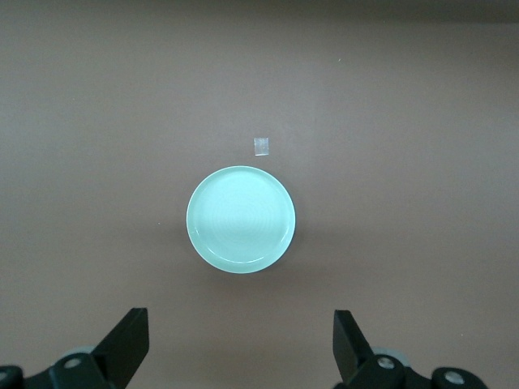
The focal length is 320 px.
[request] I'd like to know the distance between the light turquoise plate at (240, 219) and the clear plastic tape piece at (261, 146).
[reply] Looks like 5.2 inches.
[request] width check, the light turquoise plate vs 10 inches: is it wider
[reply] no
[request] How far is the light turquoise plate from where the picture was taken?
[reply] Maybe 21.7 inches.
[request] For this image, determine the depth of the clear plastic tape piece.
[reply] The depth is 21.3 inches.
